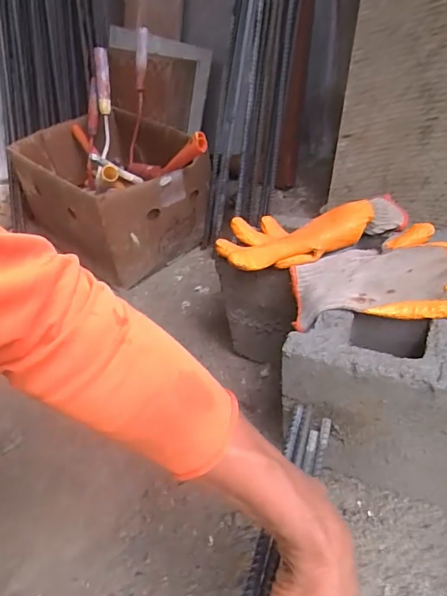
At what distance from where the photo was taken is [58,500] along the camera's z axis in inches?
20.79

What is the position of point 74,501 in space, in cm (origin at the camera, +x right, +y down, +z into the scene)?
(-17.9, 24.3, 52.7)

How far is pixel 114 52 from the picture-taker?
984 mm

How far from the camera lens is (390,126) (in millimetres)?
711

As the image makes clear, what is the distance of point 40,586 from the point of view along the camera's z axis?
462 millimetres

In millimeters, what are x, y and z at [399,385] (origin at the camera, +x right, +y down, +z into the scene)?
(161, 80, 404)

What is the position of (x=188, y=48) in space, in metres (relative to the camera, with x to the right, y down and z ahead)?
(-0.072, -0.509, 0.900)

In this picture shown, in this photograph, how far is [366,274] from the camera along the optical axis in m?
0.484

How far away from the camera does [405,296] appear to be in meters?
0.462

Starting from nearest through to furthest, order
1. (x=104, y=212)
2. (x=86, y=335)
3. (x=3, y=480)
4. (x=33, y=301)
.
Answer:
(x=33, y=301)
(x=86, y=335)
(x=3, y=480)
(x=104, y=212)

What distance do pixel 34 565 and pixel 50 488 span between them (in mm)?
86

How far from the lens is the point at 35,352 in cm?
24.8

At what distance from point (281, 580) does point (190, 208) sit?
60.6 centimetres

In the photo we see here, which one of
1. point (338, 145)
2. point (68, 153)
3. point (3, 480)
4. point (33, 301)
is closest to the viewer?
point (33, 301)

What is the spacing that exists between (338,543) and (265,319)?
1.111 feet

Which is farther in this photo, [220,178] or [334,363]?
[220,178]

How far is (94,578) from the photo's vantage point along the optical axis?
470 mm

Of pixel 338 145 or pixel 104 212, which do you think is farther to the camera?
pixel 338 145

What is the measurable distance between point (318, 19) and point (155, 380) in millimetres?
881

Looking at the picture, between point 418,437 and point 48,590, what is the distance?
1.346 ft

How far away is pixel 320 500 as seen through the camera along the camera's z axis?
0.290 m

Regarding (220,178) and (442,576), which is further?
(220,178)

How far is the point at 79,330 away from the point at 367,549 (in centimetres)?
40.4
